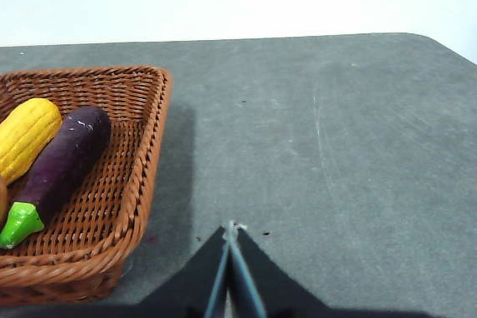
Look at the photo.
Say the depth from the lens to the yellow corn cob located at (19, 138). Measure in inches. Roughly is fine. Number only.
13
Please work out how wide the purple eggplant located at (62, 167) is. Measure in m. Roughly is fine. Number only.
0.04
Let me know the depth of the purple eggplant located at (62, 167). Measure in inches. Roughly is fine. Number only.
12
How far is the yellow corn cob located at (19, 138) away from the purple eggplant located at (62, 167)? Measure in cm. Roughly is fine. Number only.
6
